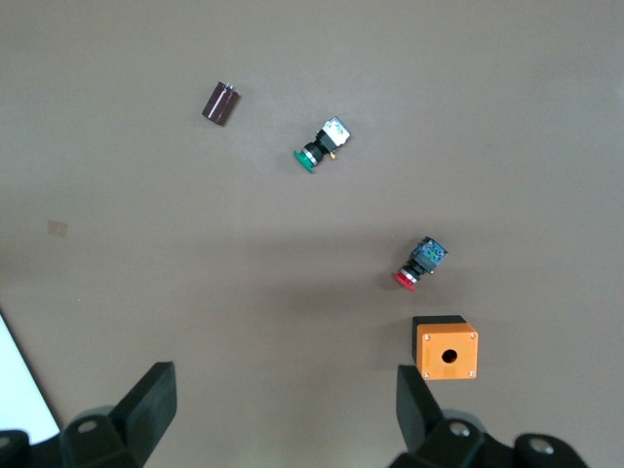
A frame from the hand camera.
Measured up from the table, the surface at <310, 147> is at 0.024 m.
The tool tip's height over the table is 0.406 m.
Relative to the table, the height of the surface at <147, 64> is 0.000 m.
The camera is 0.556 m above the table.
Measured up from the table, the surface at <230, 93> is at 0.021 m.
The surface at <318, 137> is 0.020 m above the table.
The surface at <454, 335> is 0.062 m above the table.
